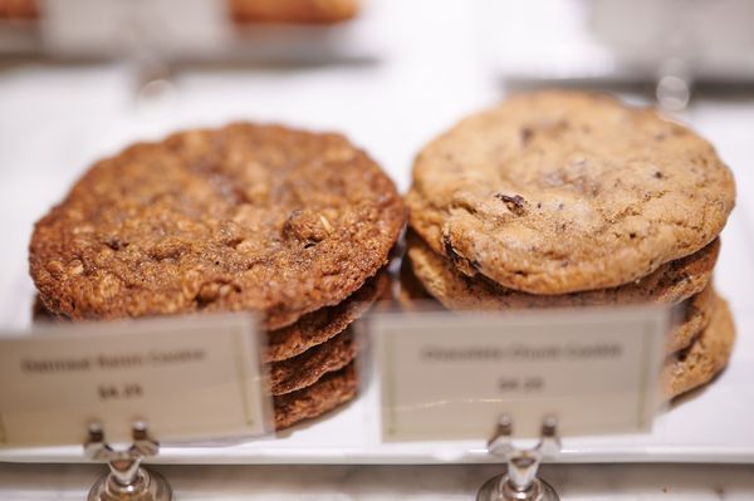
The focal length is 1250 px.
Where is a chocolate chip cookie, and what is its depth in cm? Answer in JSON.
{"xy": [568, 193], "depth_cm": 38.5}
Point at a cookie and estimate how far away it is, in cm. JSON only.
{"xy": [218, 226], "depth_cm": 39.6}
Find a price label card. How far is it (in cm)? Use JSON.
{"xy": [518, 372], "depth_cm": 33.7}
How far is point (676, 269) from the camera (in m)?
0.373
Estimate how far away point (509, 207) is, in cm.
38.1
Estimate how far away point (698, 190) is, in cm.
38.1
